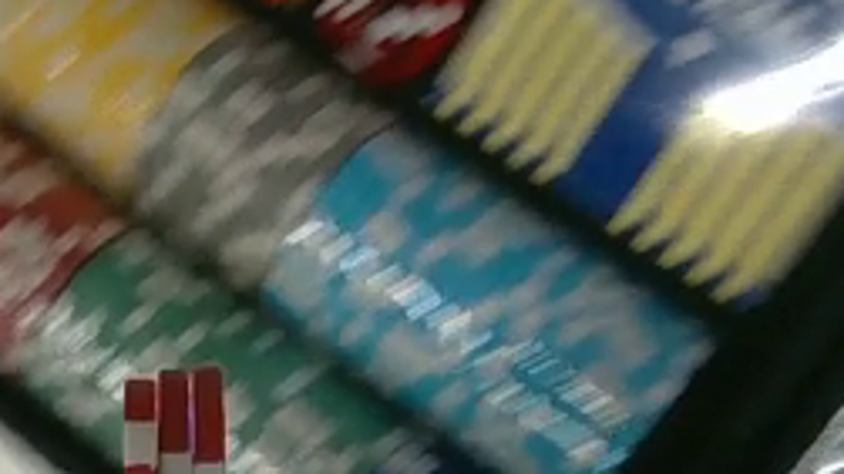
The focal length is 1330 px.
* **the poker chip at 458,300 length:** 7 centimeters
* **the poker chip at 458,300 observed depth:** 22 centimeters
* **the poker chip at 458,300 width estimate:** 4 centimeters
